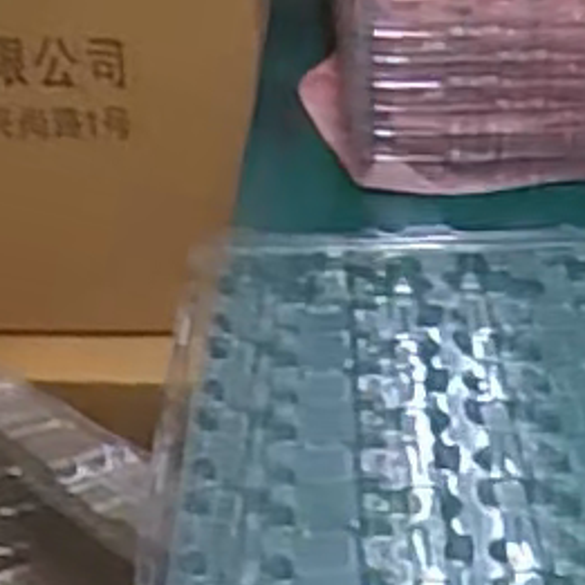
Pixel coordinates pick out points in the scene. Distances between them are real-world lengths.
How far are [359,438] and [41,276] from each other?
0.427 metres

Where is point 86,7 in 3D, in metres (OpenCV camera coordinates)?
(-0.116, -0.162, 0.756)

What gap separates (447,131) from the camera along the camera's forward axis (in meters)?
0.625

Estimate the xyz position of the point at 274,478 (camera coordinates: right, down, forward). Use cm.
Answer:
(-0.6, 6.4, 43.9)

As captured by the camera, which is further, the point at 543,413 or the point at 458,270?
the point at 458,270

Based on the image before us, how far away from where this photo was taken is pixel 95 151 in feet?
2.628

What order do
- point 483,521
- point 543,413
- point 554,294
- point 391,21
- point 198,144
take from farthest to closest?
point 198,144 > point 391,21 > point 554,294 > point 543,413 > point 483,521

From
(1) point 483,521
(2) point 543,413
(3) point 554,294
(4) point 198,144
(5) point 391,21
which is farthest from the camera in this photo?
(4) point 198,144

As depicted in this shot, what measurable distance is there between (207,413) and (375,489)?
0.070m

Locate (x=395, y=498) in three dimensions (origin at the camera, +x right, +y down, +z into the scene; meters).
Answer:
(0.035, 0.070, 0.427)

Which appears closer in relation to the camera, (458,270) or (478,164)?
(458,270)

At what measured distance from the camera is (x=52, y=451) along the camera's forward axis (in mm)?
596

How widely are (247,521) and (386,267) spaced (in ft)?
0.530

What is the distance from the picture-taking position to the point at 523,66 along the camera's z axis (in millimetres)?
610

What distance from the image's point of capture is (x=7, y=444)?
61.7cm

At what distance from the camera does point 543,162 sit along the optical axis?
2.076ft

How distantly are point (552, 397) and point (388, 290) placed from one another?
10.0cm

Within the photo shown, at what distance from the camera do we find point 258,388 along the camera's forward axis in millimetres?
483

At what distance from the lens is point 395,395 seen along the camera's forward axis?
476 mm

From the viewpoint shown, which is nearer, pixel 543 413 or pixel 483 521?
pixel 483 521

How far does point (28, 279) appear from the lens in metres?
0.839

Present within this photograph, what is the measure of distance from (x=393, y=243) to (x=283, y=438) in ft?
0.429

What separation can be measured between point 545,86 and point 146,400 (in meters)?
0.347
